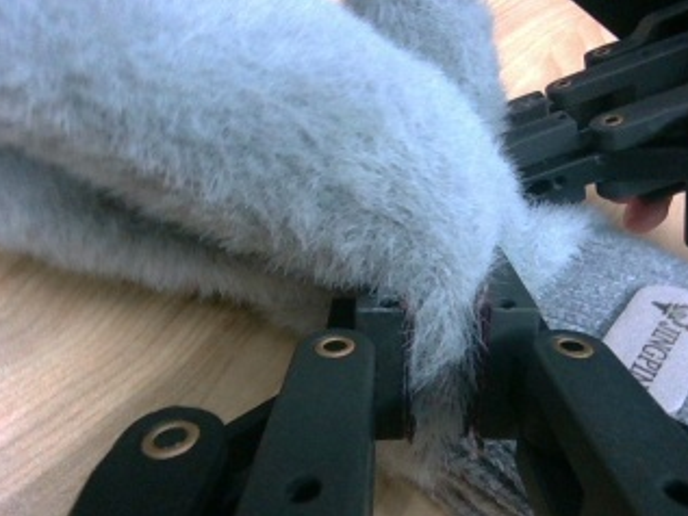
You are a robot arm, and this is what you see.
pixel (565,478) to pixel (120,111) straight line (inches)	4
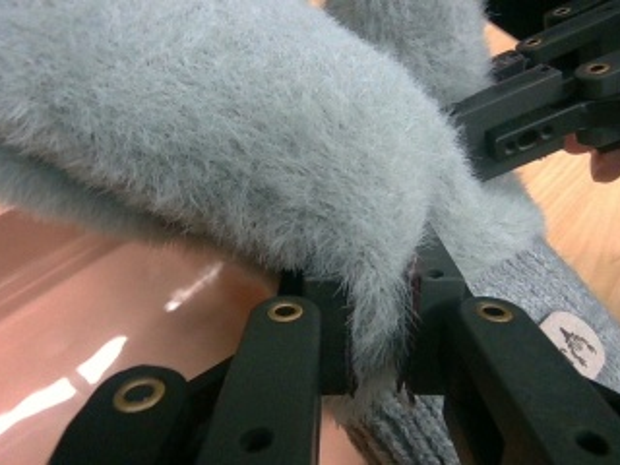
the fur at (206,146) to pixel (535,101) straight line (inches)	3
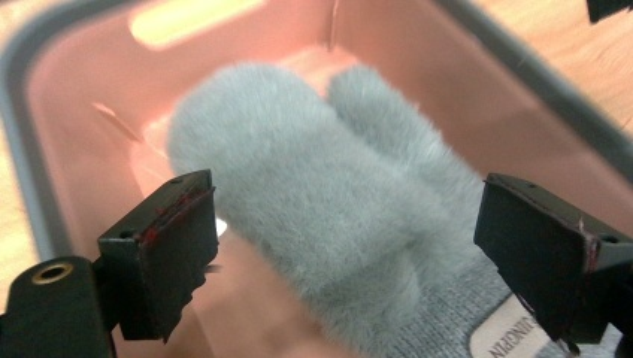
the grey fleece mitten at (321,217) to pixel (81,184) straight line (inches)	4
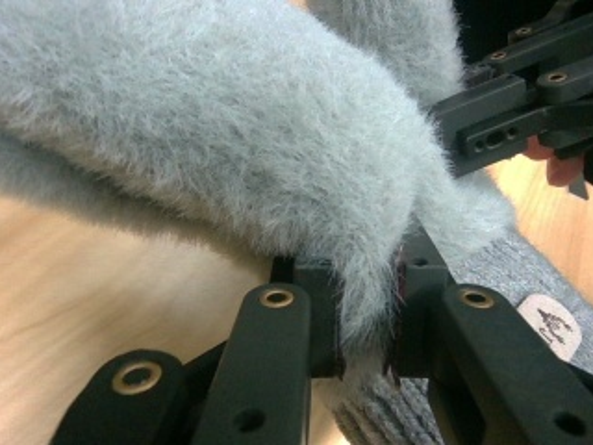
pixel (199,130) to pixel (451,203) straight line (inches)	3
